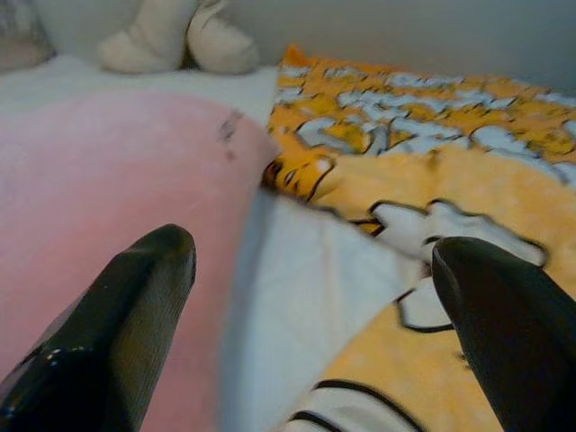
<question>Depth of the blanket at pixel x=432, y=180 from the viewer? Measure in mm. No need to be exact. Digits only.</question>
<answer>396</answer>
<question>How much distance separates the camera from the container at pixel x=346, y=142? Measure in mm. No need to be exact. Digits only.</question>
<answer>no container in this image</answer>
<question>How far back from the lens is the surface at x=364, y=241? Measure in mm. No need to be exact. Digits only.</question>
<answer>381</answer>
